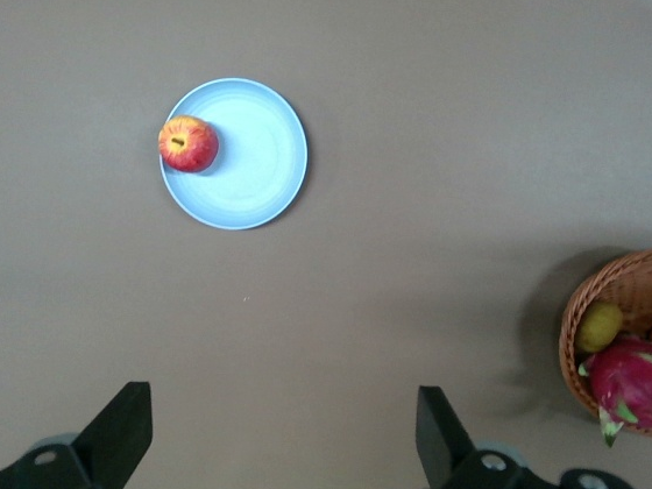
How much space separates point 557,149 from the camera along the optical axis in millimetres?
617

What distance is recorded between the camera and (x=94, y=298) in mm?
654

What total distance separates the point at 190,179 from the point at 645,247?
2.092ft

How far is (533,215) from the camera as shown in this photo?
24.78 inches

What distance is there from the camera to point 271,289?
648 mm

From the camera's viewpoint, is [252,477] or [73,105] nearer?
[73,105]

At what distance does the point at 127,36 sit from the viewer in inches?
23.76

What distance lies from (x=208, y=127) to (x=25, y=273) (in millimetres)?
359

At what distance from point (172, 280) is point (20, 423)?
1.113 ft

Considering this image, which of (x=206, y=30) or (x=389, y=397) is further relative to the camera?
(x=389, y=397)

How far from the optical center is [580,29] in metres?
0.60

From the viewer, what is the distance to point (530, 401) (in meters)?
0.67

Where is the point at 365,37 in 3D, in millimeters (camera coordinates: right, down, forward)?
(52, -277, 601)

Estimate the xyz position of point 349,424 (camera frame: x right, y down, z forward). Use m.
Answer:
(0.035, 0.268, 0.674)

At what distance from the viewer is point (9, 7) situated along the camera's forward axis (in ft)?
1.97

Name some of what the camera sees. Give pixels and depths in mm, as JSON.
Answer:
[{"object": "pale blue round plate", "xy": [257, 172], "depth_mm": 619}, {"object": "small red apple", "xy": [188, 143], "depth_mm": 561}]

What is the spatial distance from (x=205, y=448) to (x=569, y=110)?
715mm

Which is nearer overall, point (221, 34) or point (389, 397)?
point (221, 34)
